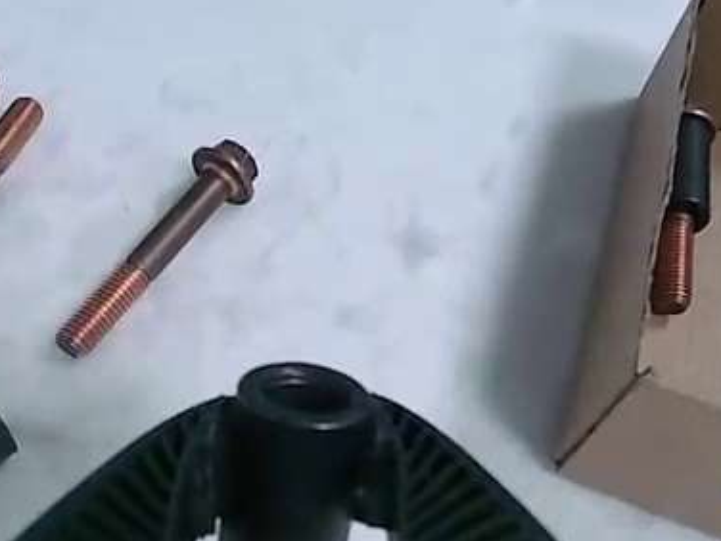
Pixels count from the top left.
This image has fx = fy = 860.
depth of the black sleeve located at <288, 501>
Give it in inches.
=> Roughly 4.6 in from the viewpoint.
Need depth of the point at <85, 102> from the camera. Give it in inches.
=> Estimated at 10.7 in.
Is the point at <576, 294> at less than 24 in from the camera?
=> yep
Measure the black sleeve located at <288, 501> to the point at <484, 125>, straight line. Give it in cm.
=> I'd say 20.2 cm.
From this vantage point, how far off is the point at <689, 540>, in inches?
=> 8.6 in or so.
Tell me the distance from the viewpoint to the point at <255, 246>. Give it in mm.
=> Roughly 250 mm from the viewpoint.
